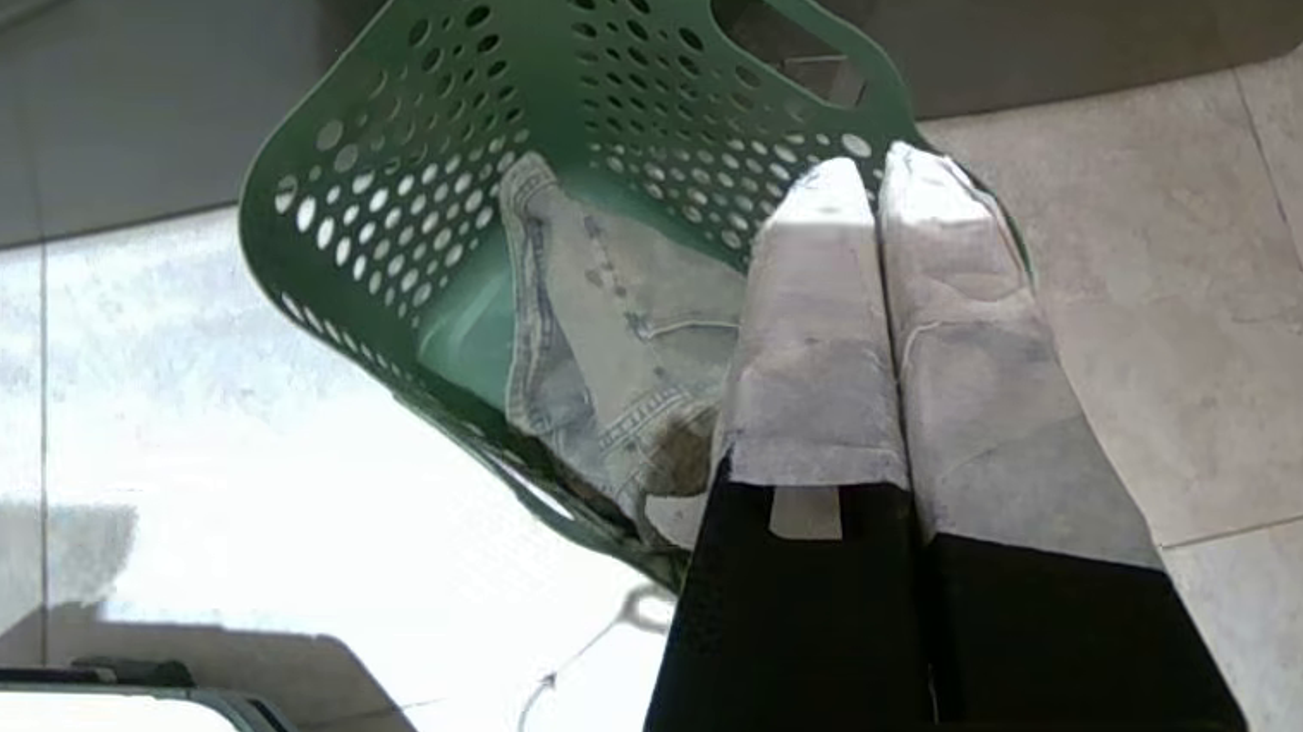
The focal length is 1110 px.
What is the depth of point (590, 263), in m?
0.76
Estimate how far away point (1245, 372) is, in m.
0.91
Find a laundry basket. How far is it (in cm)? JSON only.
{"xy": [544, 47], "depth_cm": 73.0}
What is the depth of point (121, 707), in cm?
52.8
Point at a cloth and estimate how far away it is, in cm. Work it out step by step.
Position in the image: (628, 301)
Edge pixels: (539, 441), (659, 234)
Span in pixels = sqrt((659 - 539)**2 + (441 - 234)**2) = 239 px
Real span ~ 17.0 cm
Distance from the camera = focal length * real span / span in pixels = 1110 * 17.0 / 239 = 79.0 cm
